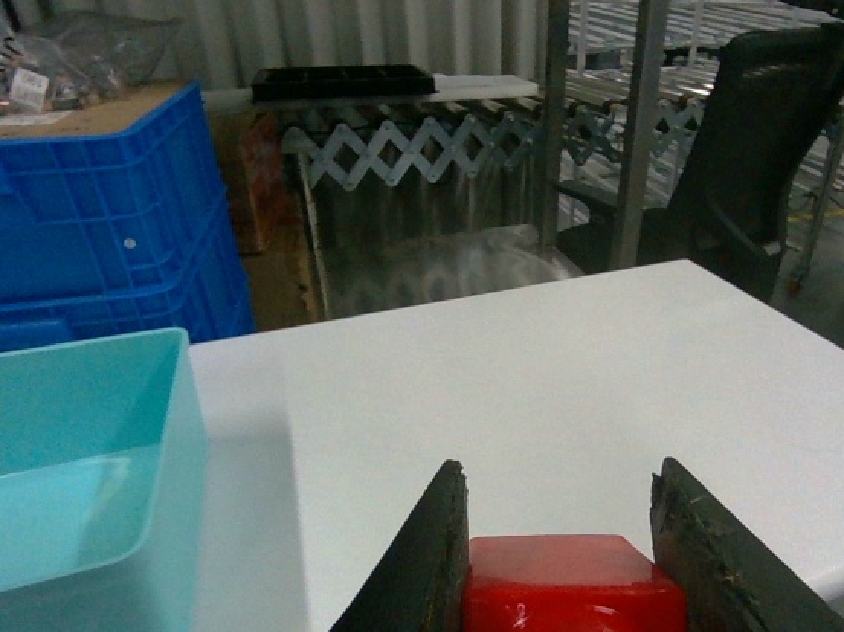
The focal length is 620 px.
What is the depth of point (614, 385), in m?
0.598
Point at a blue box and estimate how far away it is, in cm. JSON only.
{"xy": [103, 444], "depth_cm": 48.5}
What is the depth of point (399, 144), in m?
1.572
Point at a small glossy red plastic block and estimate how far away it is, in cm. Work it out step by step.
Location: (574, 623)
Opposite edges: (464, 625), (686, 625)
Size in the image = 686 - 464 = 222 px
Actual size ≈ 2.9 cm
Distance from the camera = focal length × actual size / size in the image = 620 × 2.9 / 222 = 8.1 cm
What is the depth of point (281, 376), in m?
0.596
